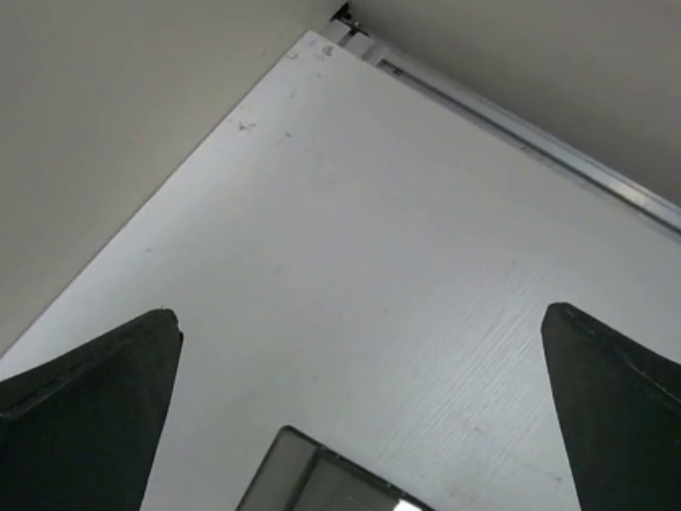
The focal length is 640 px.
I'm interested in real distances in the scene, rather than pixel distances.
Report the point-to-point distance between point (199, 7) and point (175, 495).
Answer: roughly 13.8 in
Report the point-to-point distance between point (262, 302) and point (420, 335).
Answer: roughly 4.8 in
Report the point-to-point distance between point (283, 53) and point (680, 336).
Answer: roughly 15.7 in
What depth would a depth sensor at the camera report for point (680, 336)?
Answer: roughly 15.9 in
In terms of distance from the camera, does point (588, 61) exceed point (283, 53)?
Answer: nope
Compute the depth of point (199, 7) in camera coordinates.
Answer: roughly 18.5 in
